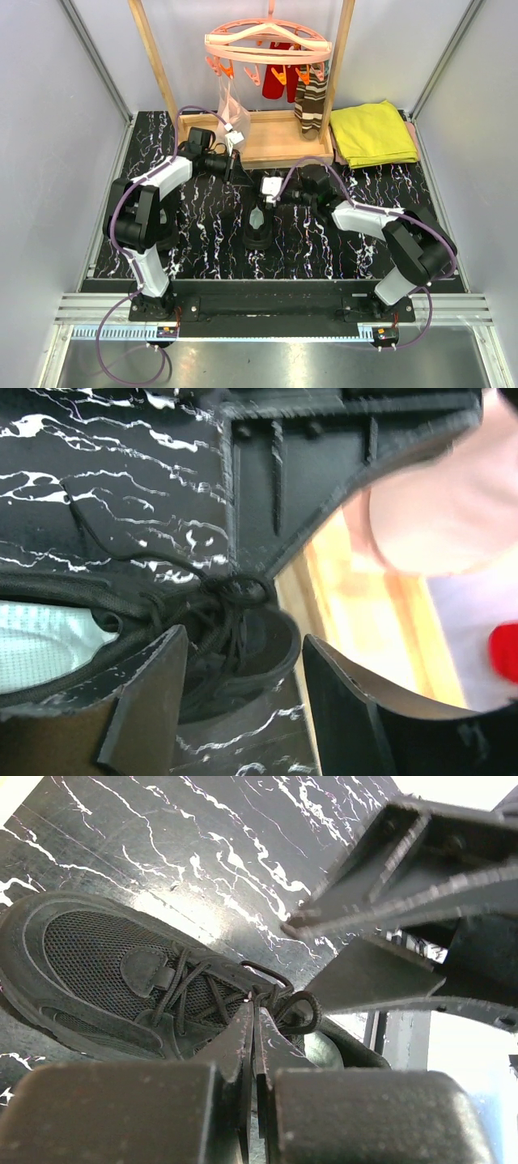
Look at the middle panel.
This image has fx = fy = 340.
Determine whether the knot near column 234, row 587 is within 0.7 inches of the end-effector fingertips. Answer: No.
